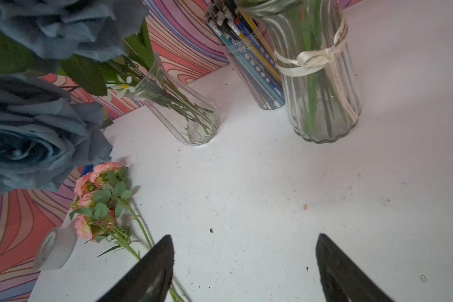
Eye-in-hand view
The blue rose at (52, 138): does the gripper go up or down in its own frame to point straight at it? Up.
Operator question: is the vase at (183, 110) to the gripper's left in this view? Yes.
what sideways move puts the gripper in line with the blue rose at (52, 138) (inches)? Left 5.5 in.
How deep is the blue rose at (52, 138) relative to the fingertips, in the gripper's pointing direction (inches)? About 2.0 in.
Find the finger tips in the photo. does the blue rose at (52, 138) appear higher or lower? Higher.
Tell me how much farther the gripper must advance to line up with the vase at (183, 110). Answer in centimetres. About 28.0 cm.
